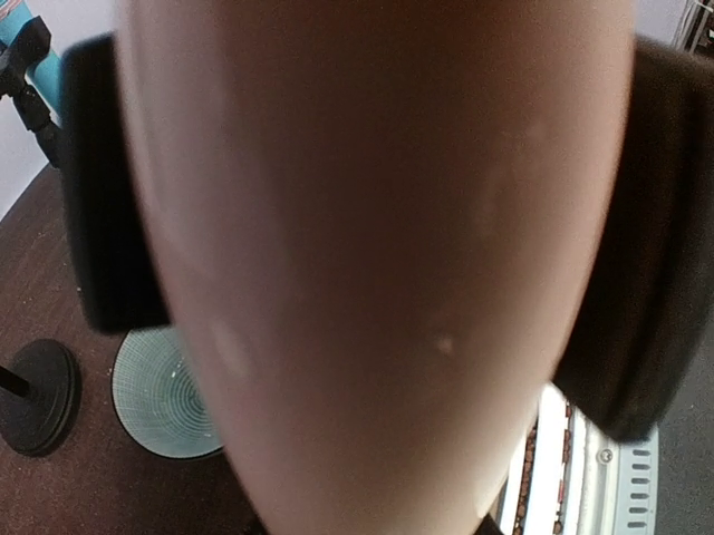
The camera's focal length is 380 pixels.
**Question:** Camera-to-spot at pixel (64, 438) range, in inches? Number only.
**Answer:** 8.8

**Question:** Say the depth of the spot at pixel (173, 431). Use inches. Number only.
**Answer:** 7.8

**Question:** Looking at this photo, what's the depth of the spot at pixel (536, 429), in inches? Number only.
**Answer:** 9.2

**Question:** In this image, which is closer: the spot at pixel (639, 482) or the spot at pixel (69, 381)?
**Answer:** spot at pixel (639, 482)

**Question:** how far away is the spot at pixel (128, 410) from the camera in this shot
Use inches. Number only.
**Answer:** 7.6

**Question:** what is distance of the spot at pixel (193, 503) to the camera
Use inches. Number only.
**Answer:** 8.2

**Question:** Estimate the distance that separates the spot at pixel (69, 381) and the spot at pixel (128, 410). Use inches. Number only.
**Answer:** 4.4

